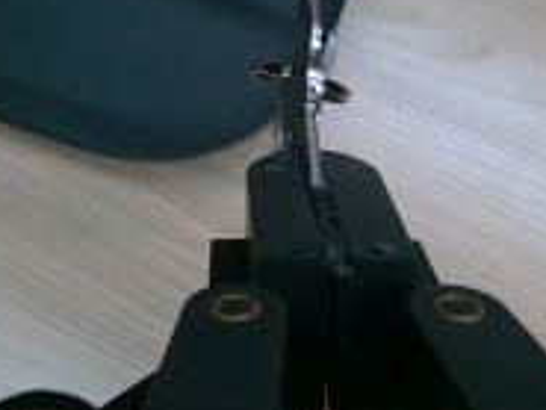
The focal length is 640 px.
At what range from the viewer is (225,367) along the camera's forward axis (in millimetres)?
64

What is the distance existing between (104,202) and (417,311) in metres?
0.206

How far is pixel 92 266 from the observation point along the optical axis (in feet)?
0.861

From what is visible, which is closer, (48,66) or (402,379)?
(402,379)

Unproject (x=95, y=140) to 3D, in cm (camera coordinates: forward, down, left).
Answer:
(25.9, -2.7, 7.2)

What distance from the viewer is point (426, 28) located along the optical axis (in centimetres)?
26.0

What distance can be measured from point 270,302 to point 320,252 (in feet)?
0.041

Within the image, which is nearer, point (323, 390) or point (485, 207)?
point (323, 390)

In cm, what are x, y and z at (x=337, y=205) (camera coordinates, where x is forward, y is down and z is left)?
(9.7, 0.0, -1.0)

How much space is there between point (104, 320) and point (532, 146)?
0.617 ft

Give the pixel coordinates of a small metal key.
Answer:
[308,69]

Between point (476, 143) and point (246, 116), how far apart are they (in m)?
0.094

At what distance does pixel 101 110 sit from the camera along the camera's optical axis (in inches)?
10.19

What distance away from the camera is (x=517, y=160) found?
0.262 metres

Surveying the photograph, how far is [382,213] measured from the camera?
3.68 inches

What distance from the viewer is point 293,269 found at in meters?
0.083

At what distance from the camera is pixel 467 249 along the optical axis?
263 millimetres
